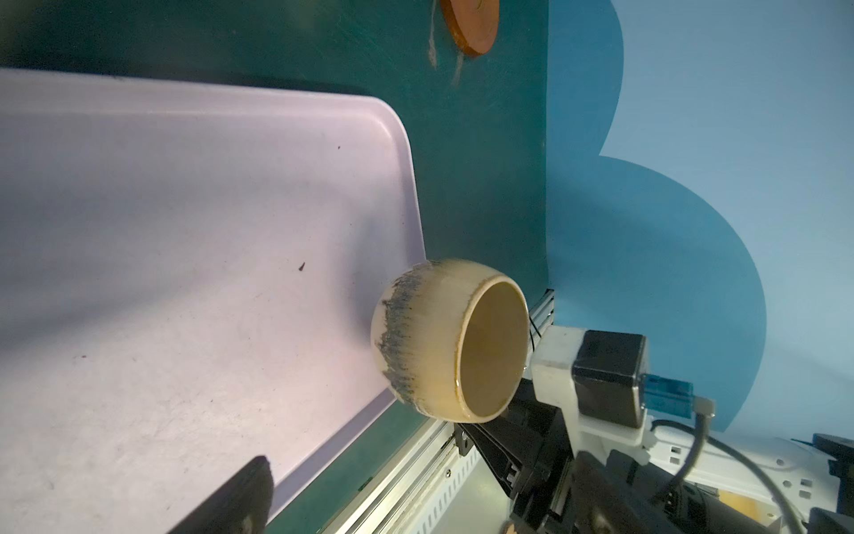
How far is it from the fingertips to the mustard mug in m? Answer in JSON.
Answer: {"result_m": 0.070}
